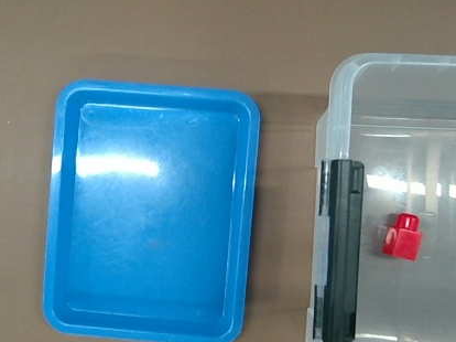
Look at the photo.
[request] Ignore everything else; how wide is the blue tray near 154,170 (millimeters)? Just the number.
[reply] 264
